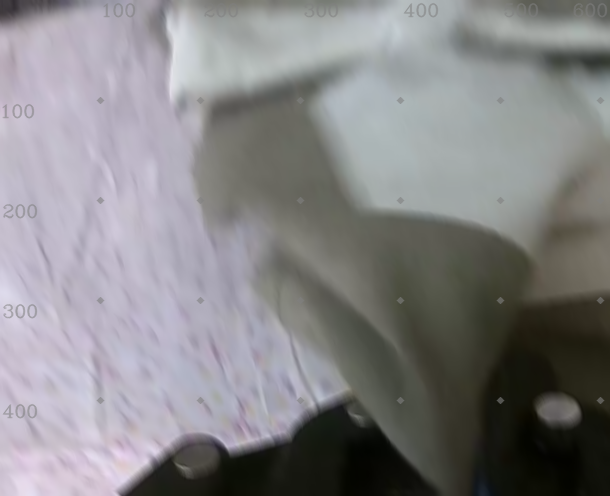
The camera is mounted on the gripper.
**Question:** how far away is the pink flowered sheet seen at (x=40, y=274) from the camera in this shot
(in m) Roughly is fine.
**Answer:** The distance between the camera and the pink flowered sheet seen at (x=40, y=274) comes out to 0.30 metres.

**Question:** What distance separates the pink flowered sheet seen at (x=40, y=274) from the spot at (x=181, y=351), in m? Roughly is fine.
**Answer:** The pink flowered sheet seen at (x=40, y=274) and the spot at (x=181, y=351) sit about 0.11 metres from each other.

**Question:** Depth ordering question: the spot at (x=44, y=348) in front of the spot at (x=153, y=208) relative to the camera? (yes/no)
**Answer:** yes

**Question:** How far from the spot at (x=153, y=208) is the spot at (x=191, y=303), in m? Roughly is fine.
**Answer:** As the crow flies, the spot at (x=191, y=303) to the spot at (x=153, y=208) is 0.08 metres.

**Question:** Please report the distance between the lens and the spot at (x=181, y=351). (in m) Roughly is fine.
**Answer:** The distance between the camera and the spot at (x=181, y=351) comes out to 0.26 metres.

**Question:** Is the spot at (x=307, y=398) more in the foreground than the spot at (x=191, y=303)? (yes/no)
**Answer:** yes

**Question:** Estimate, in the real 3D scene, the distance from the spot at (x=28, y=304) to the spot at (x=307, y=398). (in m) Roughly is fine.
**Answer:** The distance of the spot at (x=28, y=304) from the spot at (x=307, y=398) is about 0.17 metres.

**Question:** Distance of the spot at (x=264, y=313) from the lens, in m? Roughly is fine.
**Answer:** Along the camera's viewing axis, the spot at (x=264, y=313) is 0.27 metres out.

